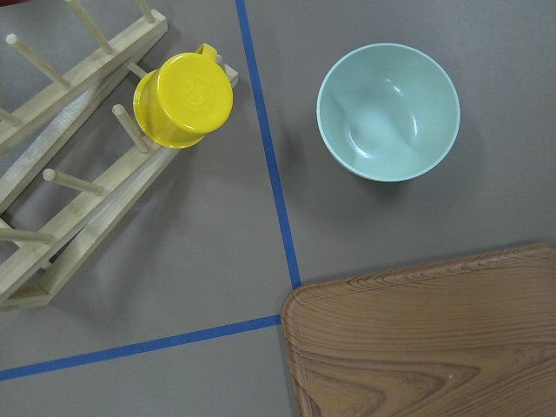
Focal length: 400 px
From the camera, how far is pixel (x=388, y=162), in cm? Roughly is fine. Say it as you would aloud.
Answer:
Forty-two centimetres.
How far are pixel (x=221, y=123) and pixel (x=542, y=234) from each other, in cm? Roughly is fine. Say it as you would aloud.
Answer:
Thirty-five centimetres.
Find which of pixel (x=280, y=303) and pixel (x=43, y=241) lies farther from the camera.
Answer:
Pixel (x=280, y=303).
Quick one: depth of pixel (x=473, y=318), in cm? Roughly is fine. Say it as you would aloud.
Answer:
Forty centimetres.
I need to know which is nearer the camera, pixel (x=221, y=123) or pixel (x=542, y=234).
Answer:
Pixel (x=221, y=123).
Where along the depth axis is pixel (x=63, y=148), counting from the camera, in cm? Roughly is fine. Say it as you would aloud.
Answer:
Forty-four centimetres.
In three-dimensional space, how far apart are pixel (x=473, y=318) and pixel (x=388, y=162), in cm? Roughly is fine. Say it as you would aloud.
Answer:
Eighteen centimetres.
